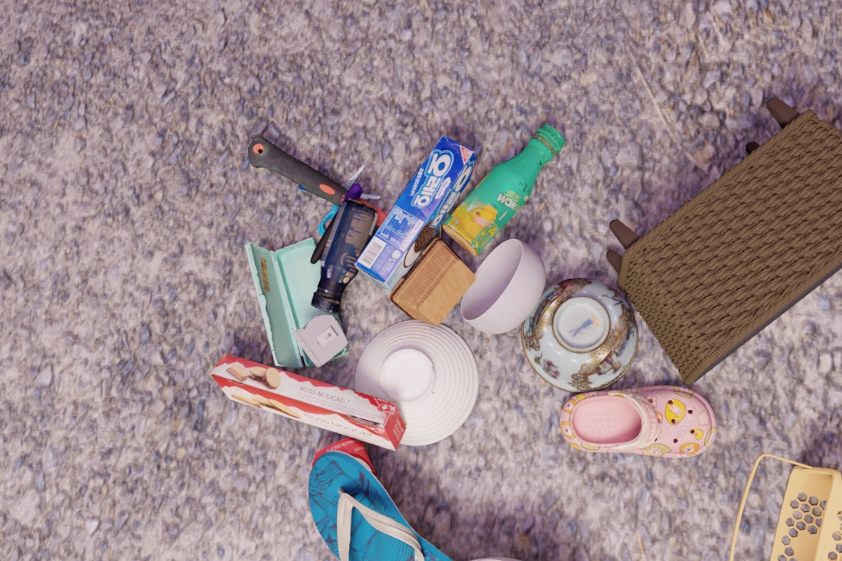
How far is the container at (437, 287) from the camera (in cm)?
99.4
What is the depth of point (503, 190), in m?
0.986
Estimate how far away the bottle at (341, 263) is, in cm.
100.5
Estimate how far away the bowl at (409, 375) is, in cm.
97.6
